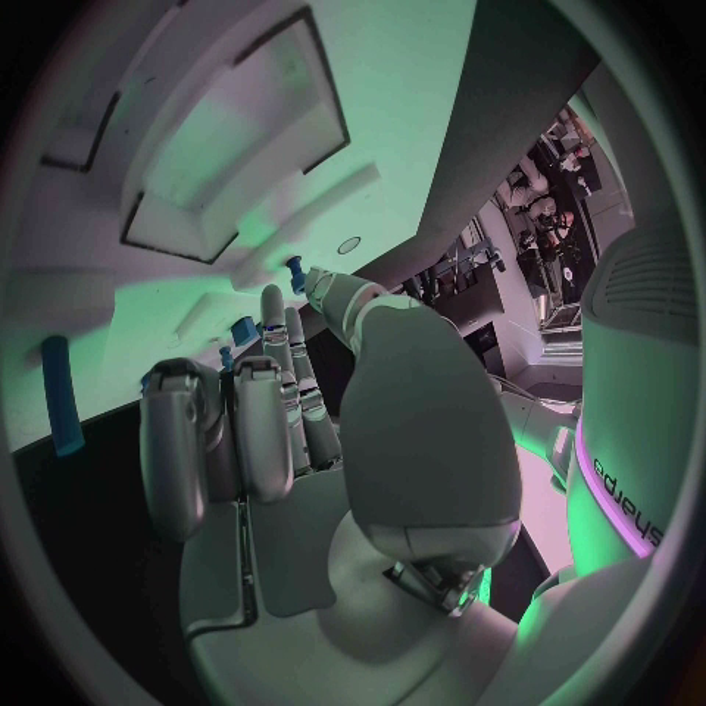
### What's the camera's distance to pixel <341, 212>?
111 millimetres.

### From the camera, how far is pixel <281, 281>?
156 millimetres.

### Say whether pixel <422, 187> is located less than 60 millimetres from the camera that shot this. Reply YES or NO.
NO.

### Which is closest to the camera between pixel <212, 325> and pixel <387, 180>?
Pixel <387, 180>.

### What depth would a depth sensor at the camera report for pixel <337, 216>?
113 millimetres.

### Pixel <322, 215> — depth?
104 millimetres.

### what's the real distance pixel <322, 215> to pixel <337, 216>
13 millimetres.

